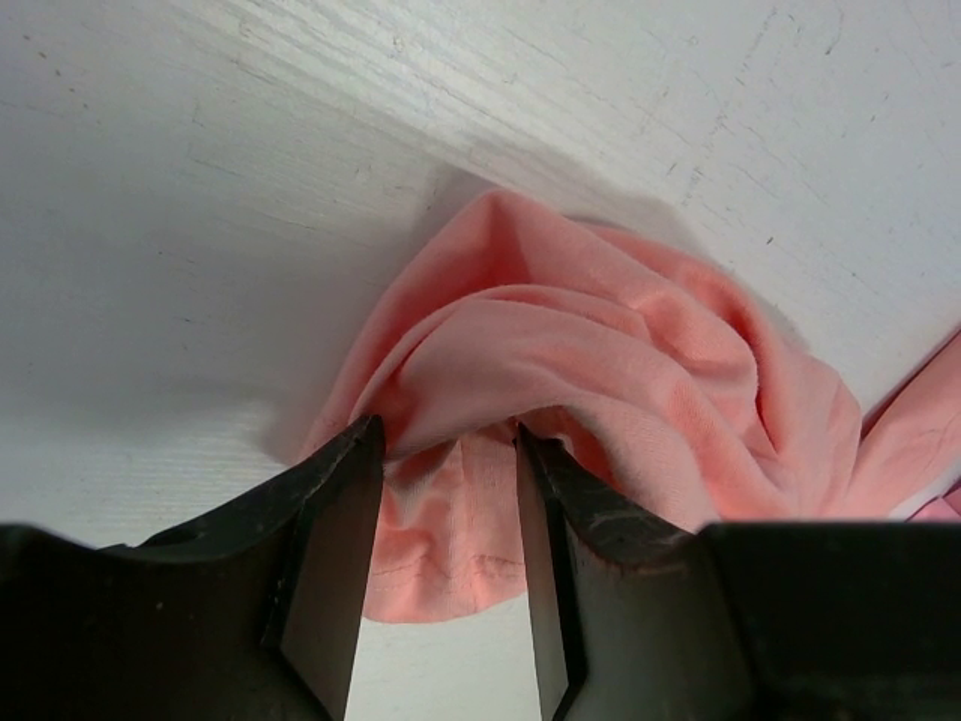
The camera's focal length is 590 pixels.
- left/right distance from the fingertips to the cloth at (592, 334)
(in centimetres) Answer in JSON. Count right as positive.
- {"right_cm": 3.3}
- Along the direction of approach, how far does the cloth at (592, 334) lie ahead of the tips? (in centimetres) Answer in JSON.
- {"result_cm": 0.8}
